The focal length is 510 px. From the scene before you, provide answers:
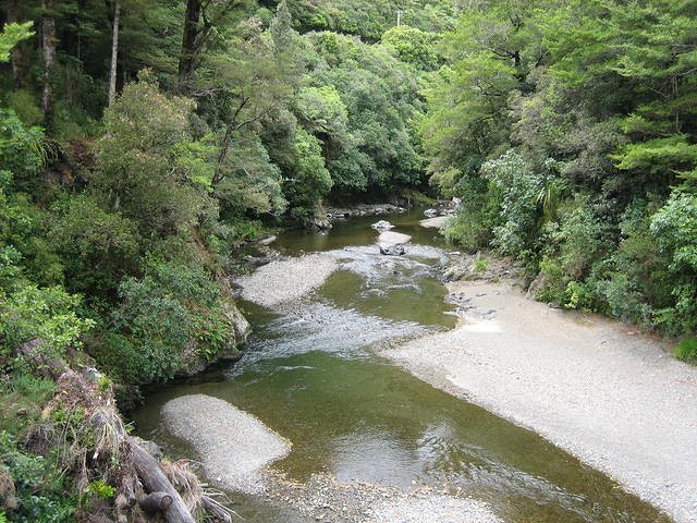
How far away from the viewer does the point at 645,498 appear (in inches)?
406

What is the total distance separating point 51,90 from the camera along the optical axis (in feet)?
56.0

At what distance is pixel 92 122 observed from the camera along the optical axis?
1872 cm

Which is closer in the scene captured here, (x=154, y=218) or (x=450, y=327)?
(x=154, y=218)

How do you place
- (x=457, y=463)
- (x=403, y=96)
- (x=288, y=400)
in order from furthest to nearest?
(x=403, y=96), (x=288, y=400), (x=457, y=463)

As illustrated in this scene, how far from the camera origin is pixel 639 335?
17578 millimetres

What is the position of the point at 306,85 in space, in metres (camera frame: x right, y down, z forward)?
(-4.24, -17.81, 52.09)

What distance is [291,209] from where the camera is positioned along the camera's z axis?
43.8 meters

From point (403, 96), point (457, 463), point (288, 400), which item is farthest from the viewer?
point (403, 96)

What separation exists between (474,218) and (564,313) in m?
11.2

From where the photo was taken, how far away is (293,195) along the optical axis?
141ft

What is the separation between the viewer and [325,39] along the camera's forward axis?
64.9 meters

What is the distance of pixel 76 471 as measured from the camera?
7117 millimetres

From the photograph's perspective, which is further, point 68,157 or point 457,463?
point 68,157

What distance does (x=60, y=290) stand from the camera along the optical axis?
434 inches

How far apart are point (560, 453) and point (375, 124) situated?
161ft

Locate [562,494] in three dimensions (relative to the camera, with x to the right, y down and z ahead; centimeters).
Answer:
(441, 479, 1060)

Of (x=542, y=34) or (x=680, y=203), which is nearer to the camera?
(x=680, y=203)

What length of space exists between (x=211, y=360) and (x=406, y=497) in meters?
8.76

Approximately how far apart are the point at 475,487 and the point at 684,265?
10.0 m

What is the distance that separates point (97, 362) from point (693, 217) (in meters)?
16.7

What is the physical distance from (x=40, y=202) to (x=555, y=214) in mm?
20363

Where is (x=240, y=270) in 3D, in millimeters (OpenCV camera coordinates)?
(-6140, 525, 29156)
